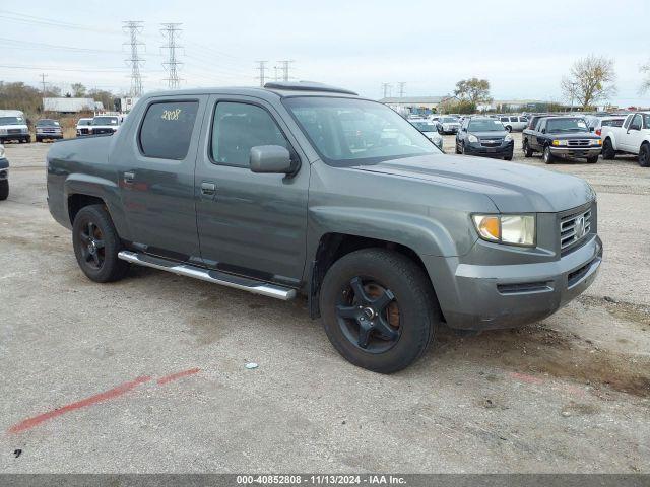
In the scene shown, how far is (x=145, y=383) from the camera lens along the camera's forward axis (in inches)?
142

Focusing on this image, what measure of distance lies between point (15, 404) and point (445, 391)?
257cm

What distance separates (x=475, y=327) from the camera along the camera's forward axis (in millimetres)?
3332

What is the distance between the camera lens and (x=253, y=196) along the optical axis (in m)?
4.05

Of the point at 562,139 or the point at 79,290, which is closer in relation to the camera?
the point at 79,290

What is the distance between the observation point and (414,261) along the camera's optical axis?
358 cm

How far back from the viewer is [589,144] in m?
18.5

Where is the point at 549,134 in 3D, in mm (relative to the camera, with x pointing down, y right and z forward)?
(-3679, 7581, 19141)

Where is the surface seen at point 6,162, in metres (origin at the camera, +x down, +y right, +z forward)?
(-1.55, -6.13, 10.93)

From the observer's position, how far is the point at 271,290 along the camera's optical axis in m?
4.02

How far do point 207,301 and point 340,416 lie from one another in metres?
2.30

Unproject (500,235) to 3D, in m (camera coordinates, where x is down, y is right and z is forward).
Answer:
(-0.04, 0.99, 3.22)

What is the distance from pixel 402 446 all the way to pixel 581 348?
74.3 inches

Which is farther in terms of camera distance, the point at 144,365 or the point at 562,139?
the point at 562,139

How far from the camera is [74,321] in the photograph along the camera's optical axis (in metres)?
4.68

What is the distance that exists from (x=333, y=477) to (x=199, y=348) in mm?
1783

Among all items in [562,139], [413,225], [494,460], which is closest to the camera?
[494,460]

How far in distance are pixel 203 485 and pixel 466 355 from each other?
2.11 meters

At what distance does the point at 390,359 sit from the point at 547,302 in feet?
3.29

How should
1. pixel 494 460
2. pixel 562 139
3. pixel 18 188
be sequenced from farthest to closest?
pixel 562 139 → pixel 18 188 → pixel 494 460

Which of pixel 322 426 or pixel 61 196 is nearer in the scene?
pixel 322 426

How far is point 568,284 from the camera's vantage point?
11.1 ft

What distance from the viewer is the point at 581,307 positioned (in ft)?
16.1
